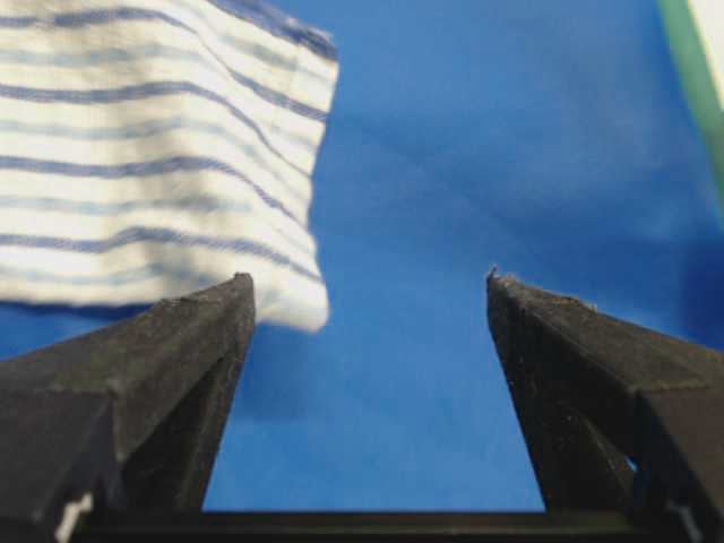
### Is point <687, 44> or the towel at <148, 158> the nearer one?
The towel at <148, 158>

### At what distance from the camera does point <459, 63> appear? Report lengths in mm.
299 millimetres

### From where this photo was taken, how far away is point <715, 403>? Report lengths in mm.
81 millimetres

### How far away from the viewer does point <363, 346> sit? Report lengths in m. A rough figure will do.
0.26 metres

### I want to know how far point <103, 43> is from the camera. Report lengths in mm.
258 millimetres

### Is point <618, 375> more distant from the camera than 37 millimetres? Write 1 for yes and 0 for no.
1

